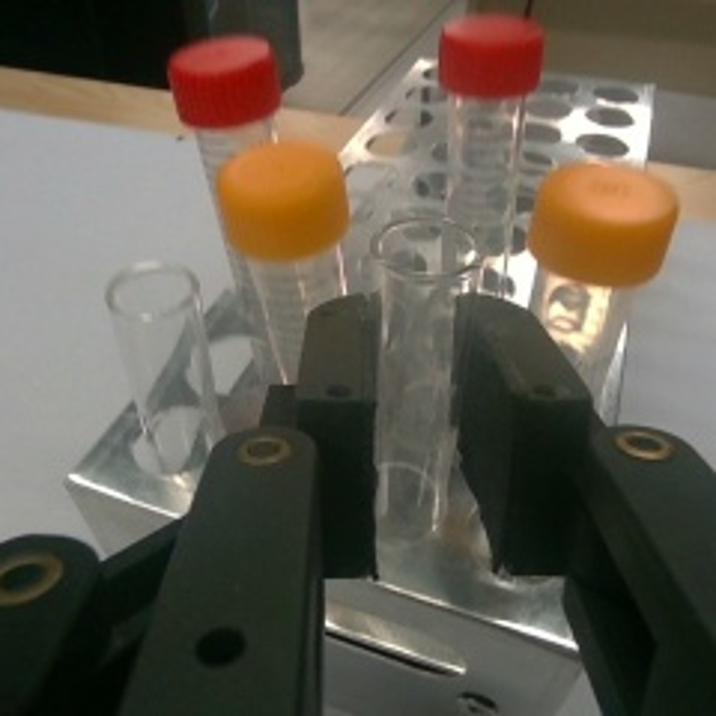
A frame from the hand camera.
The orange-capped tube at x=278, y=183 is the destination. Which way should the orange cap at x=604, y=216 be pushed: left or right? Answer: left
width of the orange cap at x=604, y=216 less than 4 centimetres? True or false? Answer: true
